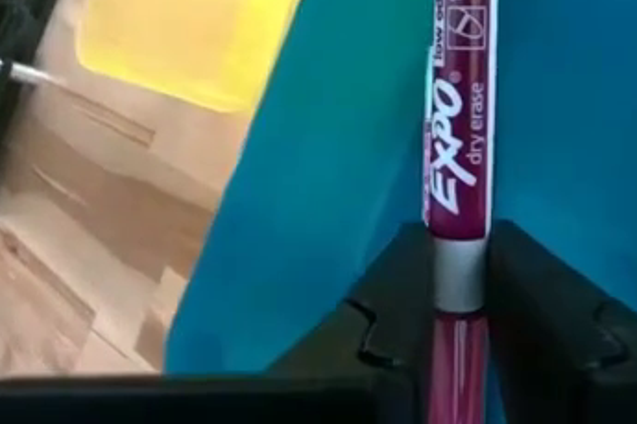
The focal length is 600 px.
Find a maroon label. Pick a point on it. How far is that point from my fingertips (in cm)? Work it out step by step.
Where the fingertips would meet: at (461, 242), depth ≈ 10.9 cm
Maroon label: at (458, 58), depth ≈ 9.5 cm
Ahead = object depth - fingertip depth = 9.5 - 10.9 = -1.4 cm
Right of the fingertips ≈ -0.2 cm
Down from the fingertips ≈ -3.2 cm
Total distance = √(ahead² + right² + down²) = √((-1.4)² + (-0.2)² + (-3.2)²) = 3.5 cm
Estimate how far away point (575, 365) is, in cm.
6.1
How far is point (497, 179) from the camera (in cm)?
20.3
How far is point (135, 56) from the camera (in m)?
0.260
